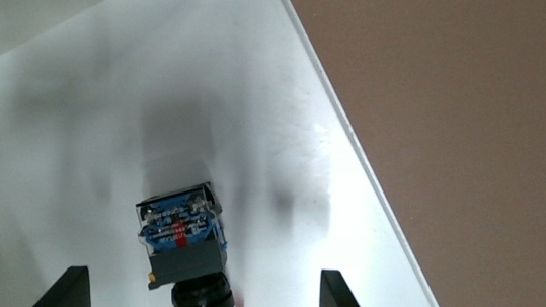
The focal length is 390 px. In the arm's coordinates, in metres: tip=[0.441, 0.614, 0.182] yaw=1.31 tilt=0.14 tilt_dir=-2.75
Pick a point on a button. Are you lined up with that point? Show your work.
Button: pixel (186, 277)
Going straight down, the gripper lands at: (213, 265)
Offset right in the picture ≈ -0.012 m
Offset up in the picture ≈ -0.005 m
Picture right, in the arm's axes = (cos(yaw), sin(yaw)) = (cos(1.31), sin(1.31)) = (0.258, 0.966)
Picture up, in the arm's axes = (-sin(yaw), cos(yaw)) = (-0.966, 0.258)
Move = offset right * picture right + offset up * picture up = -0.012 * (0.258, 0.966) + (-0.005) * (-0.966, 0.258) = (0.002, -0.013) m
Target = tip + move = (0.441, 0.614) + (0.002, -0.013) = (0.443, 0.601) m
Length of the move = sqrt(0.002^2 + (-0.013)^2) = 0.013 m
Lined up (within 0.02 m)? 0.013 < 0.02, so yes
